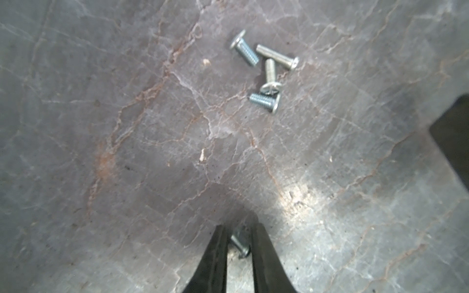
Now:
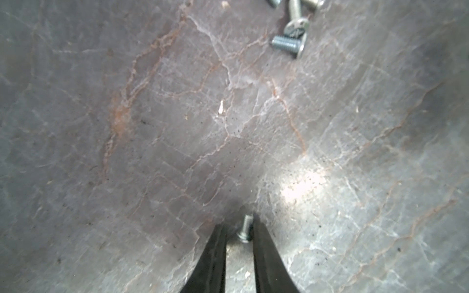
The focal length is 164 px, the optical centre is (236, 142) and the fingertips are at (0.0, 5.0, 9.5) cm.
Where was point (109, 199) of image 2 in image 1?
[92, 241]
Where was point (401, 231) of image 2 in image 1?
[376, 273]
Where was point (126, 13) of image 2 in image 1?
[113, 68]
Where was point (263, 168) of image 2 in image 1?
[242, 213]
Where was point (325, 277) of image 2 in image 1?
out of view
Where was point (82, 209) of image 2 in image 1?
[65, 250]
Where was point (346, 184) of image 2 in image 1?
[321, 229]
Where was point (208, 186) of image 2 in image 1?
[189, 229]
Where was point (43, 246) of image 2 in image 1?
[24, 286]
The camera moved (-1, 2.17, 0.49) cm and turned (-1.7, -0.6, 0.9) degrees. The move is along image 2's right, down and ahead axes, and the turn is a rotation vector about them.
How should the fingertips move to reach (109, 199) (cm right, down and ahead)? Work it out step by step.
In image 1: (92, 241)
Lens distortion: small, but non-square pixels can throw off triangulation
Depth by eye ≈ 9.3 cm
Right of the camera ≈ -7.3 cm
Down from the camera ≈ 3.1 cm
From the fingertips = (right, down, depth) - fingertips = (-7.3, 3.1, 9.3) - (0.0, 5.0, 9.5) = (-7.3, -1.9, -0.2) cm
Between the fingers? no
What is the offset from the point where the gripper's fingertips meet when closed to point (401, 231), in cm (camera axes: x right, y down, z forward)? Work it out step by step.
In image 1: (376, 273)
Lens distortion: small
Corrected for the turn = (376, 273) rotated by (1.7, 0.6, -0.9) degrees = (378, 264)
Parallax in y = 264 - 231 = 33 px
Pixels from centre = 264 - 142 = 122 px
Depth = (focal length * move down - pixels from centre * move ahead) / parallax = (164 * 2.17 - 122 * 0.49) / 33 = (355.88 - 59.78) / 33 = 296.1 / 33 = 9.0 cm
Right of the camera ≈ 9.1 cm
Down from the camera ≈ 4.6 cm
From the fingertips = (right, down, depth) - fingertips = (9.1, 4.6, 9.0) - (0.0, 5.0, 9.5) = (9.1, -0.4, -0.5) cm
Between the fingers? no
